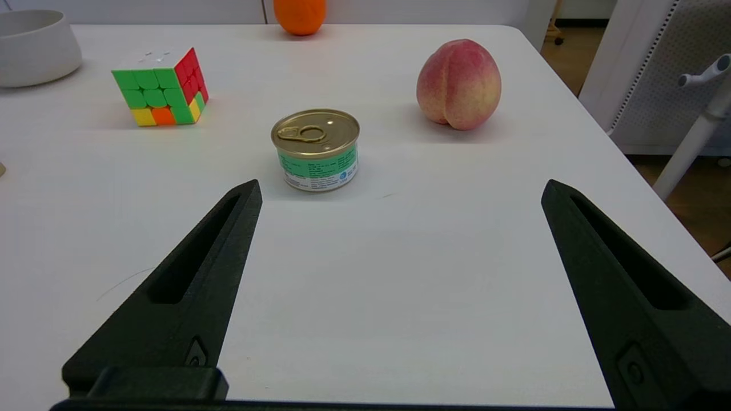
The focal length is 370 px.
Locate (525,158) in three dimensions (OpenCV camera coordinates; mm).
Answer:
(150, -47, 346)

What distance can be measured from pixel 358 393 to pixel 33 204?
0.309 m

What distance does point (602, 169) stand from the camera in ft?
1.096

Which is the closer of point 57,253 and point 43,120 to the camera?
point 57,253

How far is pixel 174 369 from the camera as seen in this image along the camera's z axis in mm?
63

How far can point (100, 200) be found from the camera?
1.001 ft

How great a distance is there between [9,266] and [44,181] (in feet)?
0.328

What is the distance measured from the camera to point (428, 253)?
10.33 inches

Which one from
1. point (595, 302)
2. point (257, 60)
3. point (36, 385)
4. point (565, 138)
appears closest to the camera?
point (595, 302)

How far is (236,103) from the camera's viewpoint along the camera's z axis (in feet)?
1.407

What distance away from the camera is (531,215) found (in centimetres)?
29.0

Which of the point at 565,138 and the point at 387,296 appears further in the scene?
the point at 565,138

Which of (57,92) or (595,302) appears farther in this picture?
(57,92)

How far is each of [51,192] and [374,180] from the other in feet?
0.907

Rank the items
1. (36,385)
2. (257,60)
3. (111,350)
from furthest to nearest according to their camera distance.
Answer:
(257,60), (36,385), (111,350)

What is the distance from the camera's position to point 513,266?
0.831 feet

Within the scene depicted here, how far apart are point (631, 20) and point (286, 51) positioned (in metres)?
1.179

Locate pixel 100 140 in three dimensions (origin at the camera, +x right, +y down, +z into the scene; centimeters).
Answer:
(-27.0, -6.9, 37.1)

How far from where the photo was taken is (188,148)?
1.181ft

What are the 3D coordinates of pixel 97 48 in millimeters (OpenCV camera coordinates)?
(-405, -241, 552)

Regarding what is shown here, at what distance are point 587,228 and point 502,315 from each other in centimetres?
14.2

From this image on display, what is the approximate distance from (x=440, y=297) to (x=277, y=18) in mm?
517

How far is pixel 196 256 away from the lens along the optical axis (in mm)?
93
